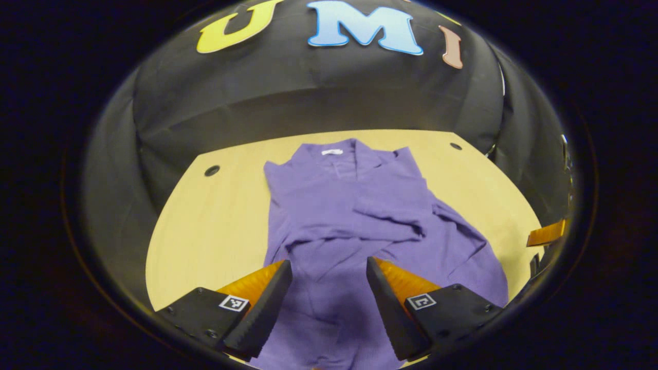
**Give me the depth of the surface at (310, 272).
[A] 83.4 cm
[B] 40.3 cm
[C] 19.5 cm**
C

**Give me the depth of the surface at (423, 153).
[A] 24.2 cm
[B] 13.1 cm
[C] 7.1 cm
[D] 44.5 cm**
D

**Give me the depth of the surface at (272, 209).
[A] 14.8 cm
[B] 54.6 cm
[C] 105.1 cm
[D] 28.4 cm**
D

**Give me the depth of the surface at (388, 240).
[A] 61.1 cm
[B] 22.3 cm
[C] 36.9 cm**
B

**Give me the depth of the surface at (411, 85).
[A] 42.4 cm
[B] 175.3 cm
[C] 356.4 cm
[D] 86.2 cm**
A

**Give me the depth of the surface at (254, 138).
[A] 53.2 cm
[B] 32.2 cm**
A

